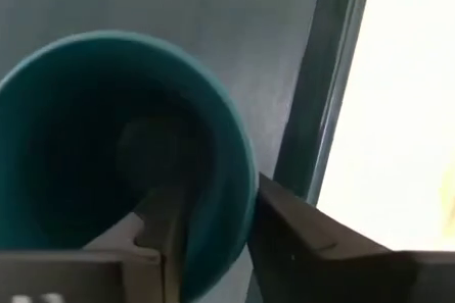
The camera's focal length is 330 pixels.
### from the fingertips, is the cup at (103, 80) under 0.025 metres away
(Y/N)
N

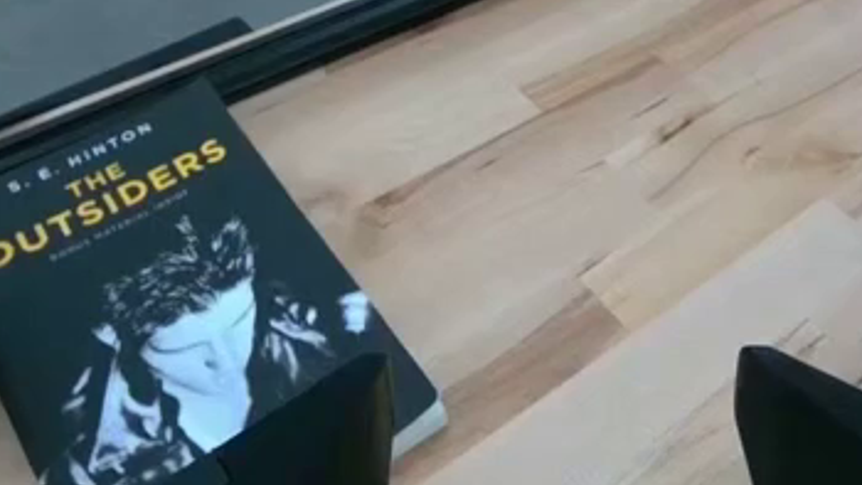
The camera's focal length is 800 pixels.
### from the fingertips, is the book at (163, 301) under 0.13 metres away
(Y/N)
N

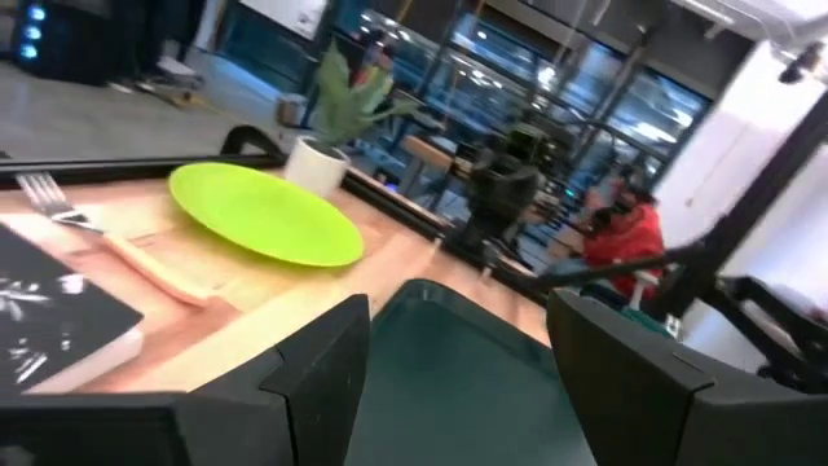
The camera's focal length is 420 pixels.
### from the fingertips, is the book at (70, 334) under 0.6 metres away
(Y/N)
Y

